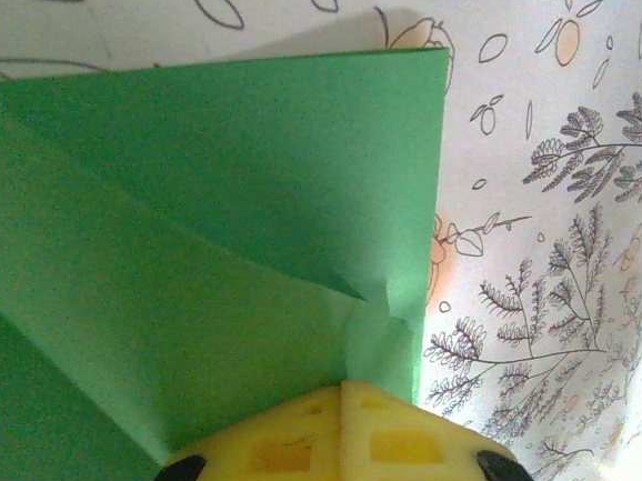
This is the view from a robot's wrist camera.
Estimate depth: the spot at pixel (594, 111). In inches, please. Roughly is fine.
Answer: 4 inches
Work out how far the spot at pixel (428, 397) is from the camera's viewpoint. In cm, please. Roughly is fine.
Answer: 11 centimeters
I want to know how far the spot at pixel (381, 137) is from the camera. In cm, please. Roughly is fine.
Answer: 7 centimeters
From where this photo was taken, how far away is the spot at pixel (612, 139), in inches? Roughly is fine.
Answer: 5 inches
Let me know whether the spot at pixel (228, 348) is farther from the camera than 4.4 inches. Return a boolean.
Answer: false
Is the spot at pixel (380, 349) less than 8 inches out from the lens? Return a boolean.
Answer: true
